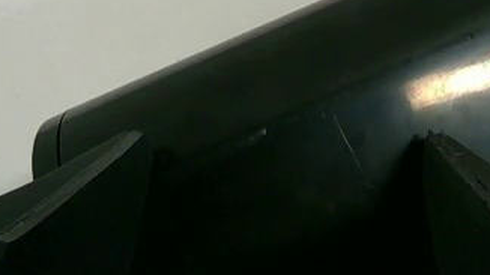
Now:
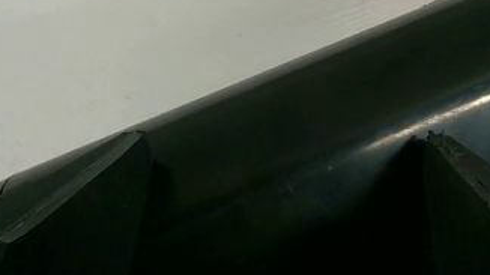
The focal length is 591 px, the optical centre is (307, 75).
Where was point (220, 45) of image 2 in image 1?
[262, 9]
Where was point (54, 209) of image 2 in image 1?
on the gripper
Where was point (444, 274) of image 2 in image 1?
on the gripper
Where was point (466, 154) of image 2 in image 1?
on the gripper
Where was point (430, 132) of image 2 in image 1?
on the gripper
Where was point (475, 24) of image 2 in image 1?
out of view
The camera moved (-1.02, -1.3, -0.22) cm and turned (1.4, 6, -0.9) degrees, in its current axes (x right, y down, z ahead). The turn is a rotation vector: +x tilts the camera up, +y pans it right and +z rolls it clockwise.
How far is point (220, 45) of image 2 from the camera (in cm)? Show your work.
Same point in image 1: (262, 9)
Lens distortion: small
Without the rotation = (262, 9) rotated by (-1.4, -6, 0.9) degrees = (200, 22)
Shift in y = 22 − 45 = -23 px
Pixels from centre = 22 − 75 = -53 px
Depth = (focal length × move down − pixels from centre × move ahead) ÷ shift = (591 × (-1.3) − (-53) × (-0.22)) ÷ (-23) = (-768.3 − 11.66) ÷ (-23) = -779.96 ÷ (-23) = 33.9 cm
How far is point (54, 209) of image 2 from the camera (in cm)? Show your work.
Same point in image 1: it moves with the camera, so can't triangulate
Estimated depth ≈ 9.6 cm
